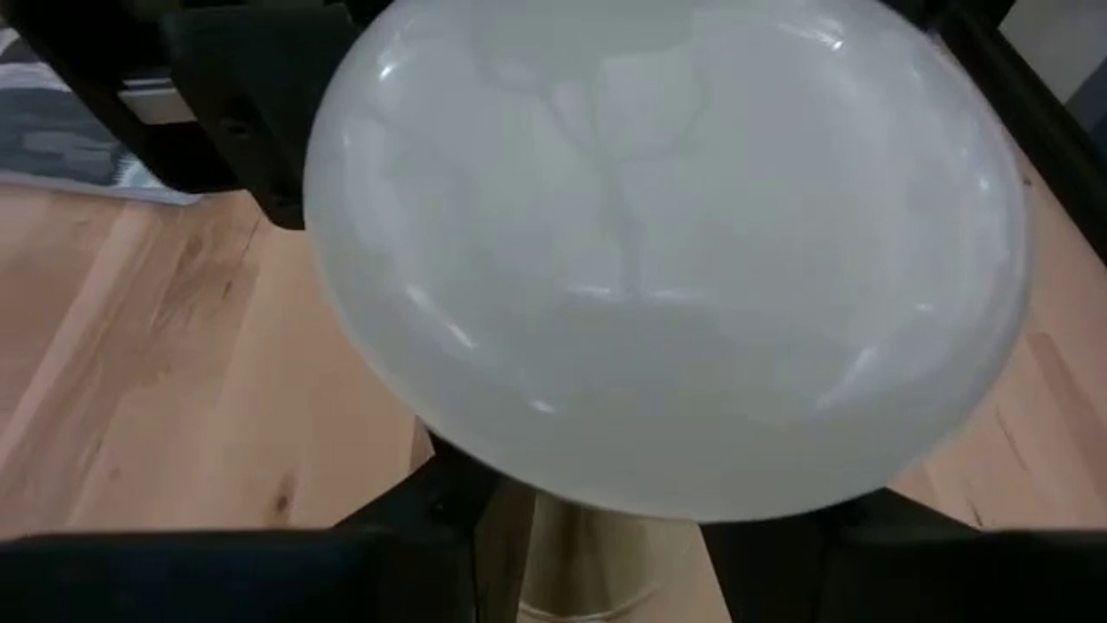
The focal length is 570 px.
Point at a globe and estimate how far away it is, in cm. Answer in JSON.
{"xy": [518, 440], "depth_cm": 6.2}
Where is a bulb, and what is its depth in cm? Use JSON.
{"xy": [666, 260], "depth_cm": 6.3}
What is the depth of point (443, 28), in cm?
7.2
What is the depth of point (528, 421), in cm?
6.1
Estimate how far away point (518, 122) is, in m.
0.068
